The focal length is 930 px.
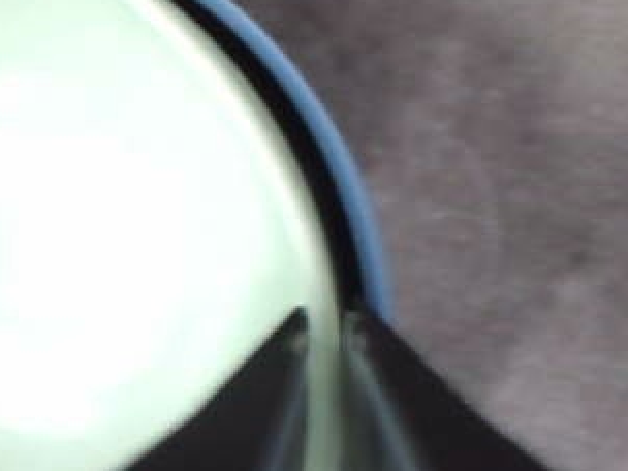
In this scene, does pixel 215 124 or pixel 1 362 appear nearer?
pixel 215 124

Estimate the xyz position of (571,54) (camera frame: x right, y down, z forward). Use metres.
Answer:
(0.054, -0.038, 0.194)

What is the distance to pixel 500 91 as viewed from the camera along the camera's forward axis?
19.7 cm

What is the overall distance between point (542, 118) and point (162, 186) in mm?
82

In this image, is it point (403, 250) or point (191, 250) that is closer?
point (191, 250)

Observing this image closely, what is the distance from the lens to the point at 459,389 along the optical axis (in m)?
0.20

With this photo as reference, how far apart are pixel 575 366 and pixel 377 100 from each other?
70 mm

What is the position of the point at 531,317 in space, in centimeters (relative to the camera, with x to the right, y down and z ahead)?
(4.5, 1.7, 19.4)

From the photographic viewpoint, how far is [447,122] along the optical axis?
0.20 m

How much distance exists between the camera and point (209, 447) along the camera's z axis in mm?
92

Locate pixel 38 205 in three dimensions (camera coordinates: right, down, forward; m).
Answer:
(-0.051, -0.006, 0.175)

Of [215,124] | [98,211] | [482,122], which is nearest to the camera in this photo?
[215,124]

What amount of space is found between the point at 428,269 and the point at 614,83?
0.06 m

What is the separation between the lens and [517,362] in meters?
0.19

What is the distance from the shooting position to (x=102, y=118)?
16.6cm

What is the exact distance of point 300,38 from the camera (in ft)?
0.68

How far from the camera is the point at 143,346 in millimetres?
174

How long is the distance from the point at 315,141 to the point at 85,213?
0.05m

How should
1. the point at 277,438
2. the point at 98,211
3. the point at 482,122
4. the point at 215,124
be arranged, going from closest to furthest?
the point at 277,438 → the point at 215,124 → the point at 98,211 → the point at 482,122

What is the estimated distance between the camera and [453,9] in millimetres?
200

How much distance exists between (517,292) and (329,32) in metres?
0.07

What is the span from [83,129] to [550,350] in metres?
0.10

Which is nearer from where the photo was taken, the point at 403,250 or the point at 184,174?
the point at 184,174
